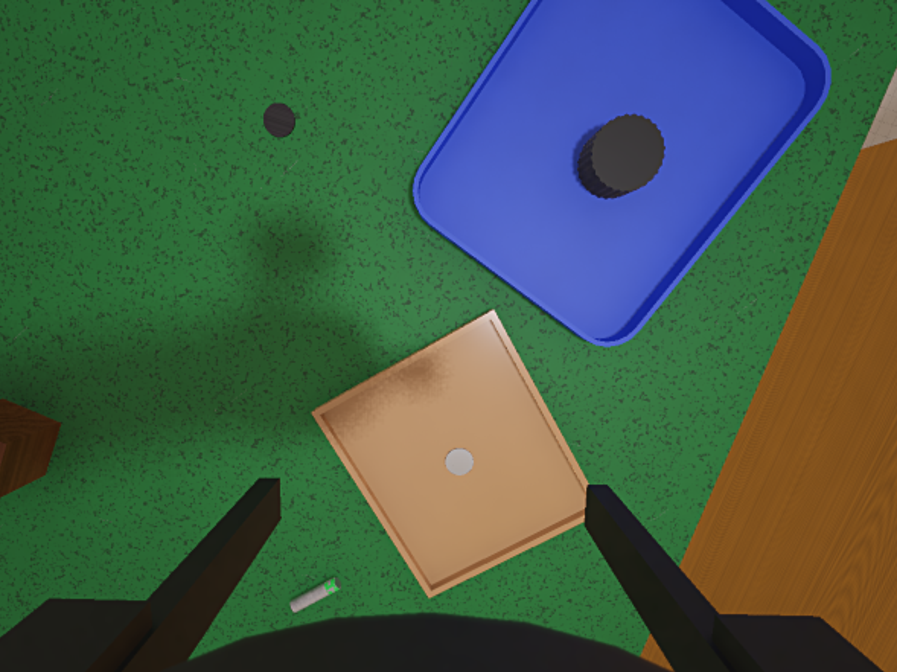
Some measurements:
Getting the TCP in line with the cap at pixel (622, 157) takes 11.8 centimetres to the right and 13.8 centimetres up.
The horizontal offset in the image from the tool tip to the battery at pixel (316, 595) is 9.7 centimetres to the left.
The sideways and vertical offset from the gripper's axis to the coin at pixel (279, 119) is 10.8 centimetres to the left and 17.3 centimetres up.
The fingertips would draw level with the coin at pixel (279, 119) after a forward move of 22.8 centimetres.
The remaining forward travel before the fingers are even with the battery at pixel (316, 595) is 22.8 centimetres.
The along-axis distance from the fingertips to the spot at (242, 366) works out to 23.4 centimetres.
To center the tray at pixel (556, 99) on the tool axis, the gripper moves 8.2 centimetres to the right and 18.4 centimetres up.
Along the gripper's pointing direction, the cap at pixel (622, 157) lies ahead of the fingertips by 19.4 centimetres.
